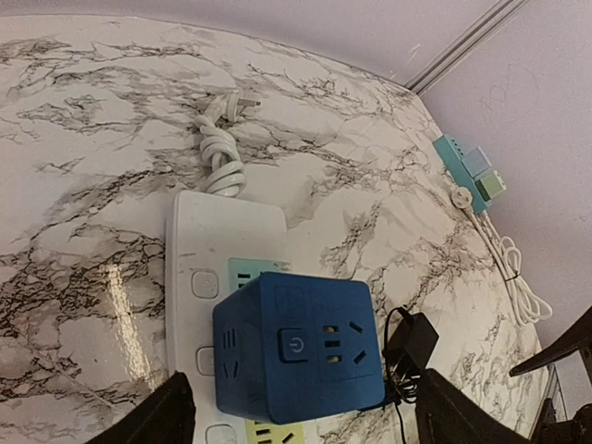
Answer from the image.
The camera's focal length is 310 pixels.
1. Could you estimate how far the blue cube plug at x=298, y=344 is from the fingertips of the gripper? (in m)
Roughly 0.021 m
